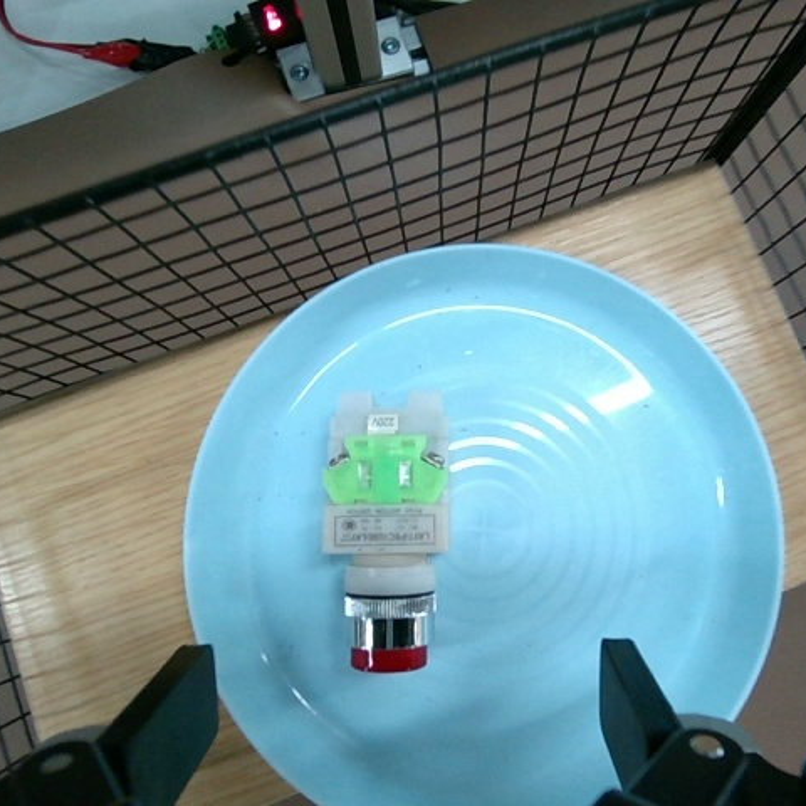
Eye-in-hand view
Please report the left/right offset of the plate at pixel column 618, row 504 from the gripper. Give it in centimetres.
7 cm to the right

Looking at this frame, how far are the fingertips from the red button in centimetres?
Around 3 cm

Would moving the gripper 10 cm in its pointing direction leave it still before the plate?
No

